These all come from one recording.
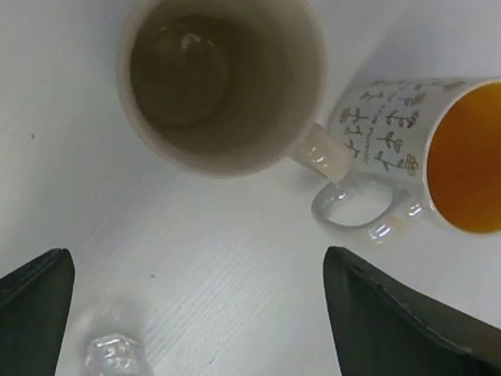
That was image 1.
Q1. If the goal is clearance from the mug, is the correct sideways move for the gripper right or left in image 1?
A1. Left.

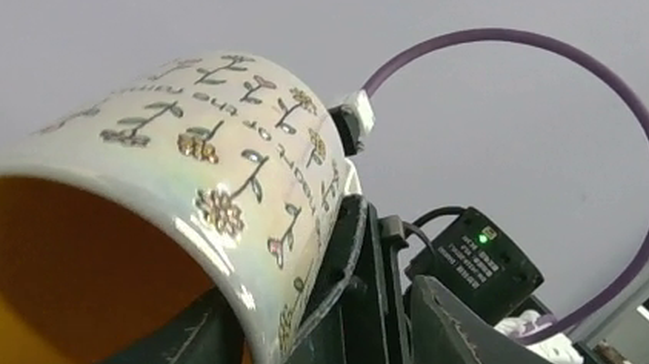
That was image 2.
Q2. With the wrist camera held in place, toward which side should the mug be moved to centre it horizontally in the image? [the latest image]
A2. Right.

